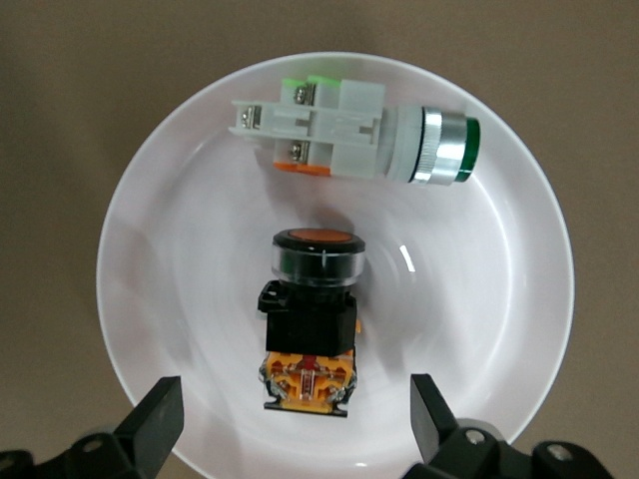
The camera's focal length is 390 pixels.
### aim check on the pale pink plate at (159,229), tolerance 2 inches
No.

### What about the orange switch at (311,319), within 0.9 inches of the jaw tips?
No.

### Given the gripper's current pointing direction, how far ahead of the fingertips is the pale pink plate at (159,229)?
6 millimetres.

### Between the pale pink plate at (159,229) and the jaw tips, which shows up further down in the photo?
The jaw tips.

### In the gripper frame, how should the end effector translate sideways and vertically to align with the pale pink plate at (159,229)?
Left: 57 millimetres, then up: 65 millimetres.

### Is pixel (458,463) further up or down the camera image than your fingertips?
Down.

